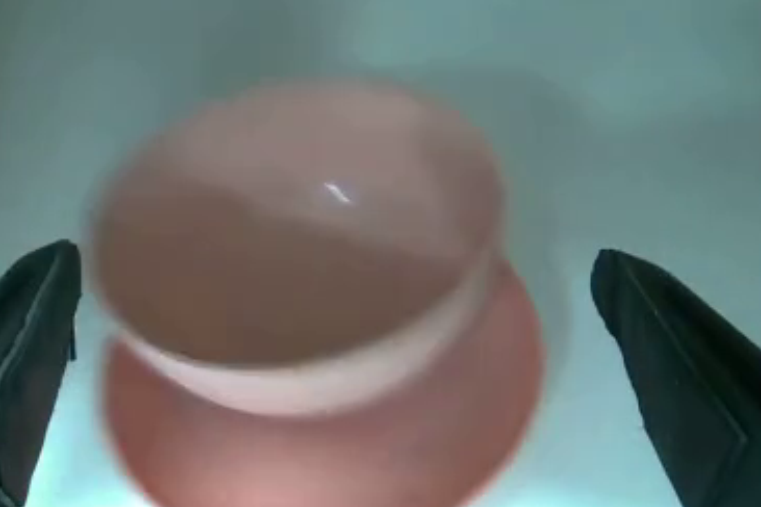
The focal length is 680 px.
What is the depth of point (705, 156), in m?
0.337
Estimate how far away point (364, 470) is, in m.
0.245
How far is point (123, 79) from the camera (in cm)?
45.2
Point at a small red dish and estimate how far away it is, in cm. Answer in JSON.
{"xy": [327, 485], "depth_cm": 24.4}
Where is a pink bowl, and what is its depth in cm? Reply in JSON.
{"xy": [296, 246], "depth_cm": 29.1}
